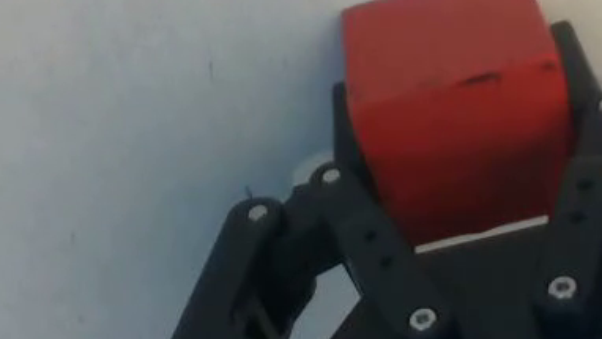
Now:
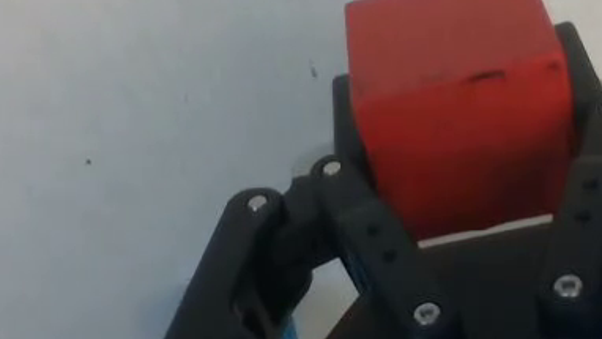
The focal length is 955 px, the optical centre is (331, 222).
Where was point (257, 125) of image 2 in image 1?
[178, 264]
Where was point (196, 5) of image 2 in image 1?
[70, 119]
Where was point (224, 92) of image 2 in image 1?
[126, 226]
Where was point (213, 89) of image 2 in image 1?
[110, 224]
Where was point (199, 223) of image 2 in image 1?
out of view
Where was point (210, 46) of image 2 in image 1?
[98, 171]
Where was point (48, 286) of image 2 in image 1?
out of view
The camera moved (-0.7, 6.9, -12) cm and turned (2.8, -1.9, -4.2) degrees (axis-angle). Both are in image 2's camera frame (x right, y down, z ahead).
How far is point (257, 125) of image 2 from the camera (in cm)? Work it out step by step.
In image 1: (178, 264)
Lens distortion: small
With the camera's turn undone = (178, 264) rotated by (-2.8, 1.9, 4.2) degrees = (206, 300)
Disparity in y = 300 - 125 = 175 px
Pixels from centre = 300 - 222 = 78 px
Depth = (focal length × move down - pixels from centre × move ahead) / disparity = (955 × 6.9 - 78 × (-12)) / 175 = (6589.5 - (-936)) / 175 = 7525.5 / 175 = 43.0 cm
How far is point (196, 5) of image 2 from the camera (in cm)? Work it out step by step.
In image 1: (70, 119)
Lens distortion: small
With the camera's turn undone = (70, 119) rotated by (-2.8, 1.9, 4.2) degrees = (111, 149)
Disparity in y = 149 - 5 = 144 px
Pixels from centre = 149 - 222 = -73 px
Depth = (focal length × move down - pixels from centre × move ahead) / disparity = (955 × 6.9 - (-73) × (-12)) / 144 = (6589.5 - 876) / 144 = 5713.5 / 144 = 39.7 cm
